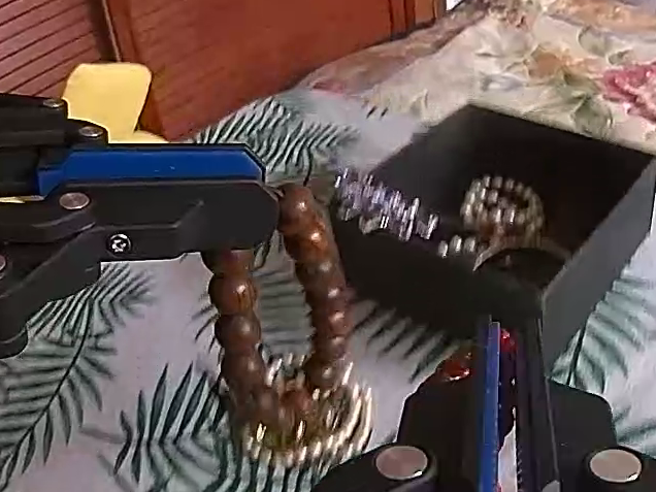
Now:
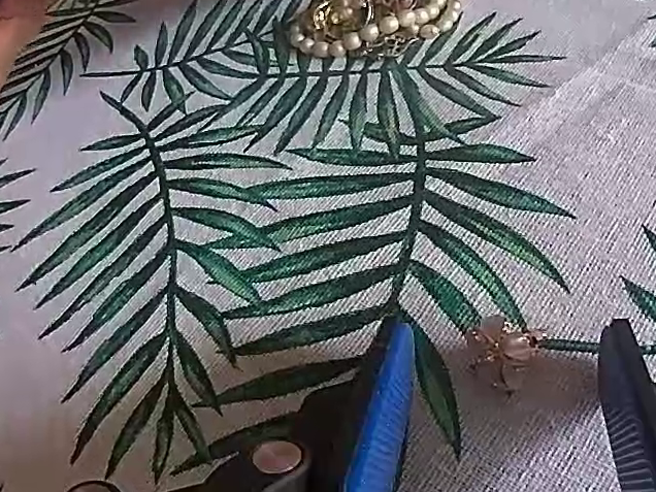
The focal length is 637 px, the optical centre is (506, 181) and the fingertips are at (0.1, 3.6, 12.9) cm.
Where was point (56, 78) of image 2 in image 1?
[57, 423]
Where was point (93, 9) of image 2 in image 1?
[78, 354]
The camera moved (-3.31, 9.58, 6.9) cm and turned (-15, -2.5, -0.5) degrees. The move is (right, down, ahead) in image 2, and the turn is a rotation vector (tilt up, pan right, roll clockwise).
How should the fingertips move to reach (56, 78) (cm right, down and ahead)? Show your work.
In image 1: (57, 423)
Lens distortion: too large to triangulate
Estimated depth ≈ 21.5 cm
Right of the camera ≈ -18.9 cm
Down from the camera ≈ -4.3 cm
Offset = (right, down, depth) - fingertips = (-18.9, -4.3, 21.5) - (0.1, 3.6, 12.9) = (-19.0, -7.9, 8.6) cm
Between the fingers? no
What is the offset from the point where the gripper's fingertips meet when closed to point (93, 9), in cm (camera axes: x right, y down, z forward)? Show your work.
In image 1: (78, 354)
Lens distortion: too large to triangulate
Estimated depth ≈ 25.1 cm
Right of the camera ≈ -19.9 cm
Down from the camera ≈ -8.3 cm
Offset = (right, down, depth) - fingertips = (-19.9, -8.3, 25.1) - (0.1, 3.6, 12.9) = (-20.0, -11.9, 12.2) cm
Between the fingers? no
